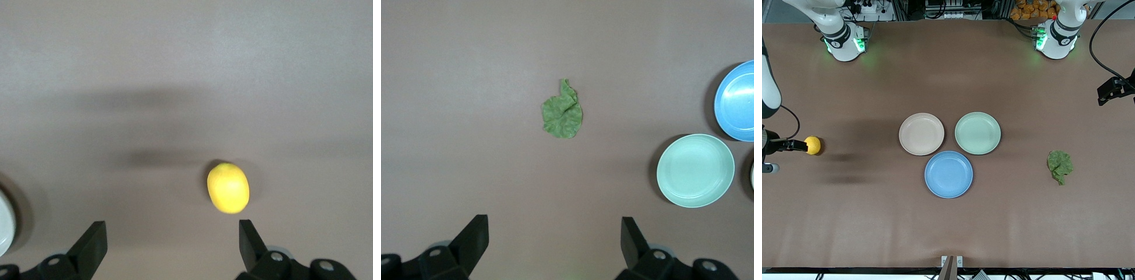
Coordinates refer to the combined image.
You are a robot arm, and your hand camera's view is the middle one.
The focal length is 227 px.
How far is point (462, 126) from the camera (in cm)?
60.2
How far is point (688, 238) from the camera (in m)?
0.64
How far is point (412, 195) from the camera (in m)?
0.64
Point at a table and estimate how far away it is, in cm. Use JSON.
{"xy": [554, 242], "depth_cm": 65.2}
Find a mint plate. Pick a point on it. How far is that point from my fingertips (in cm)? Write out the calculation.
Where the fingertips would meet: pixel (555, 227), depth ≈ 16.4 cm
Mint plate: pixel (696, 170), depth ≈ 59.4 cm
Forward = object depth − fingertip depth = 59.4 − 16.4 = 43.0 cm
Right of the fingertips ≈ 34.6 cm
Down from the fingertips ≈ 1.2 cm
Distance = √(forward² + right² + down²) = √(43.0² + 34.6² + 1.2²) = 55.2 cm
